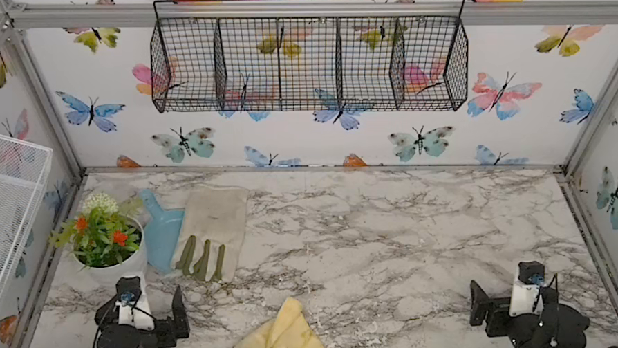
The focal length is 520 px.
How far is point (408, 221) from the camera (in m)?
1.14
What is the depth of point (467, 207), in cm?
116.5
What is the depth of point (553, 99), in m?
1.12
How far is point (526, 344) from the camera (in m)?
0.80
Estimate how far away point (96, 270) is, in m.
0.94
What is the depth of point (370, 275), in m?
1.05
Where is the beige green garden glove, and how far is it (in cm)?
(215, 216), 111.9 cm
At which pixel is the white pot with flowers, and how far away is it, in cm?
(106, 239), 89.5 cm
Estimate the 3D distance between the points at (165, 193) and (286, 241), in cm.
31.1
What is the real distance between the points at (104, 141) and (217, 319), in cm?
52.1
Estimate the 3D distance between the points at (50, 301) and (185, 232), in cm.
29.0
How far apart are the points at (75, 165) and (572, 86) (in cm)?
112.8
